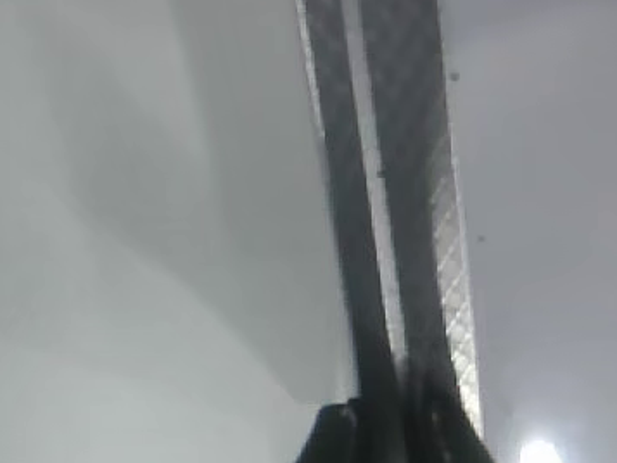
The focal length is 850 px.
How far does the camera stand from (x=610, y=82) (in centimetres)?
10.7

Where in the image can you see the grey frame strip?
[412, 171]

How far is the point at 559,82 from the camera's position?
10.7cm

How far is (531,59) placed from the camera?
4.19 inches

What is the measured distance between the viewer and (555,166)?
0.112 m

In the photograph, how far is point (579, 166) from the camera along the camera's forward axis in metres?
0.112

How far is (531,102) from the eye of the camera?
0.109m

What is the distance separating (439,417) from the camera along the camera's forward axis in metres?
0.108
